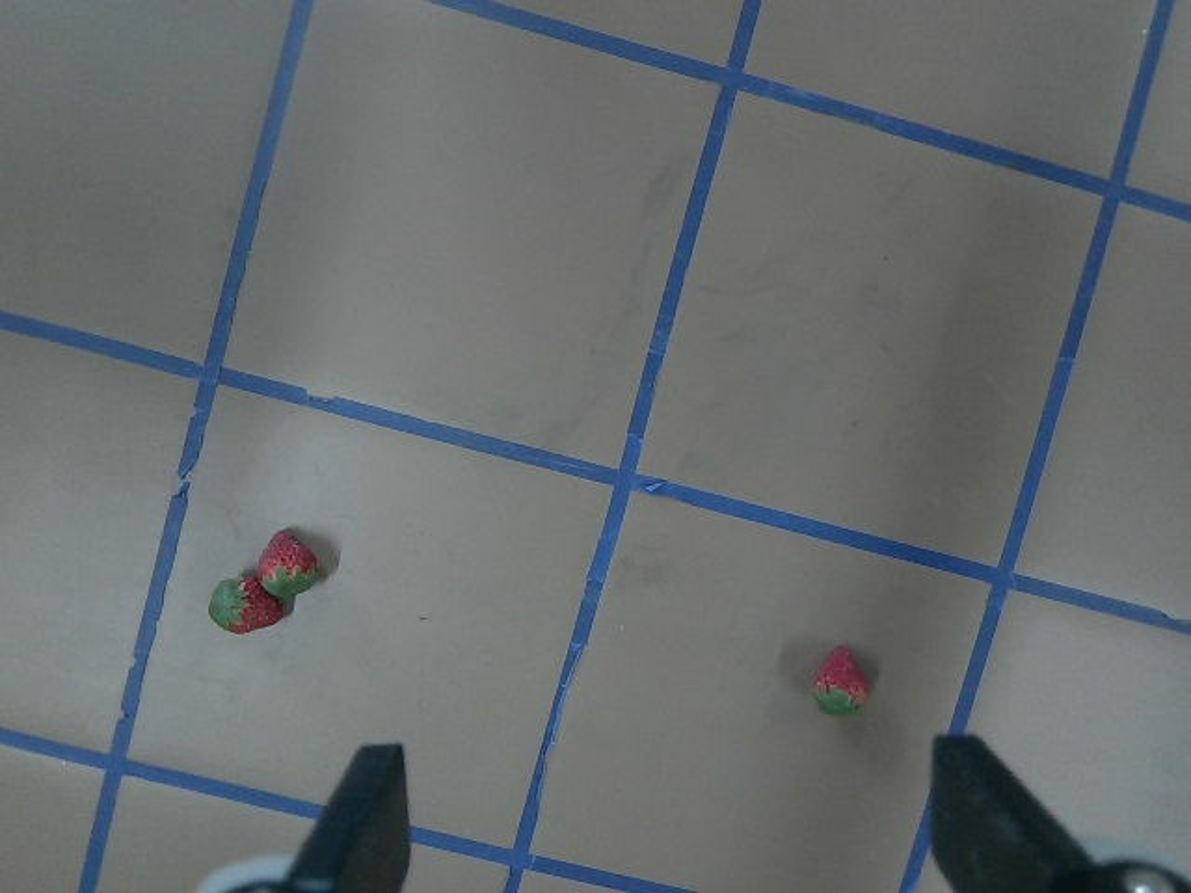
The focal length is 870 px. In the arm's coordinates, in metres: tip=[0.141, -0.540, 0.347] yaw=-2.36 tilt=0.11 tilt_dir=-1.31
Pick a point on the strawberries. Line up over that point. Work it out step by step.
Strawberries: pixel (842, 679)
Where the gripper would land: (594, 542)
Gap right in the picture: about 0.140 m
Gap up in the picture: about -0.081 m
Picture right, in the arm's axes = (cos(yaw), sin(yaw)) = (cos(-2.36), sin(-2.36)) = (-0.710, -0.704)
Picture up, in the arm's axes = (-sin(yaw), cos(yaw)) = (0.704, -0.710)
Move = gap right * picture right + gap up * picture up = 0.140 * (-0.710, -0.704) + (-0.081) * (0.704, -0.710) = (-0.156, -0.041) m
Goal = tip + move = (0.141, -0.540) + (-0.156, -0.041) = (-0.015, -0.581) m
Length of the move = sqrt((-0.156)^2 + (-0.041)^2) = 0.161 m
Lined up already (within 0.02 m)? 0.161 >= 0.02, so no
